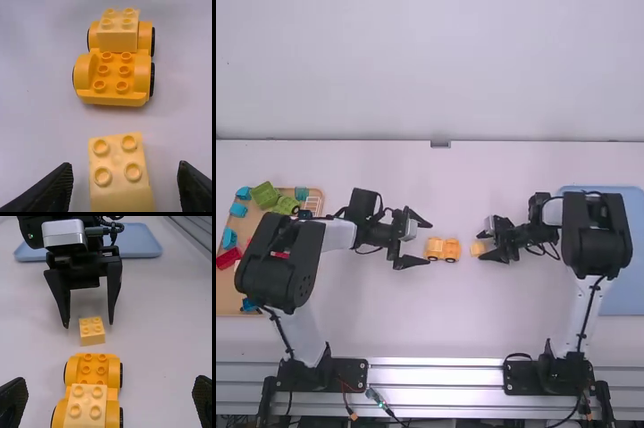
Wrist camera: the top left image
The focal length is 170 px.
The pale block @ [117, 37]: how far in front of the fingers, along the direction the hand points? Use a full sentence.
The axial distance from the jaws to the pale block @ [117, 37] is 77 millimetres.
